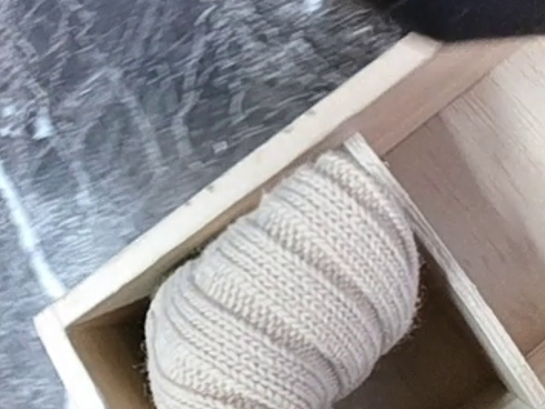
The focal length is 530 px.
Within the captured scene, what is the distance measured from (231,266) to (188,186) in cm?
9.0

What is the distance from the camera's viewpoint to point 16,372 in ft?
0.53

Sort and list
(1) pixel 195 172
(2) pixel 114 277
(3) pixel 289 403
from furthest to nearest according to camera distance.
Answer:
1. (1) pixel 195 172
2. (2) pixel 114 277
3. (3) pixel 289 403

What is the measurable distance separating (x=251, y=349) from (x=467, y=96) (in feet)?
0.36

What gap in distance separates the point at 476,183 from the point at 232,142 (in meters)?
0.07

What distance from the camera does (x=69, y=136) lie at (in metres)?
0.17

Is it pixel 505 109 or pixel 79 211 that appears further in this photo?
pixel 79 211

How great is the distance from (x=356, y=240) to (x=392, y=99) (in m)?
0.04

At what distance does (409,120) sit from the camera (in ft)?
0.43

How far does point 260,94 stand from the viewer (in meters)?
0.16

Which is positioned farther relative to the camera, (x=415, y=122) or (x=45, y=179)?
(x=45, y=179)

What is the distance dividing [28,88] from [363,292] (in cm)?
15.5

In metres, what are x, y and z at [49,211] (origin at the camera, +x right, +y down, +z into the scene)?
(-0.076, 0.003, 0.169)

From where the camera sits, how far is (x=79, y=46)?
177mm

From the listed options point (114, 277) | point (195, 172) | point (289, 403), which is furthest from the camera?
point (195, 172)

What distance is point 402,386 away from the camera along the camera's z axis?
0.449 feet

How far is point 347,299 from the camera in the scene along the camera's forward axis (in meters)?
0.08

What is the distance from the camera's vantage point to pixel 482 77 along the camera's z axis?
0.473 ft

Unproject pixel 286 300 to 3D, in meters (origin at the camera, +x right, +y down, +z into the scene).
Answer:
(0.002, 0.013, 0.073)

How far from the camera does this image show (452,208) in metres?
0.14

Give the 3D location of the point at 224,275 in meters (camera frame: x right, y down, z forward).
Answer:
(-0.007, 0.010, 0.074)

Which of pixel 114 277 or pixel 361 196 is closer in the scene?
pixel 361 196

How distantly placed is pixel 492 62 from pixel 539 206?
43 mm
